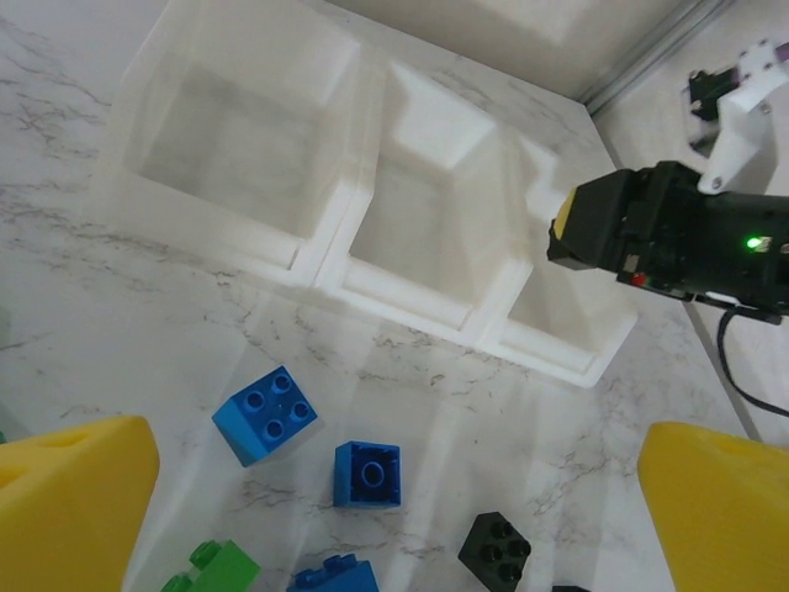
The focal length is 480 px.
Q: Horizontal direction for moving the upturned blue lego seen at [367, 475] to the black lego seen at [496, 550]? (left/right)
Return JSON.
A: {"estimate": "right"}
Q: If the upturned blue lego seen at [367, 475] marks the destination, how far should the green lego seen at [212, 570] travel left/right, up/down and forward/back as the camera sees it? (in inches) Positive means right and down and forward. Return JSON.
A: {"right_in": 2.3, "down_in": -0.5, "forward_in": 2.7}
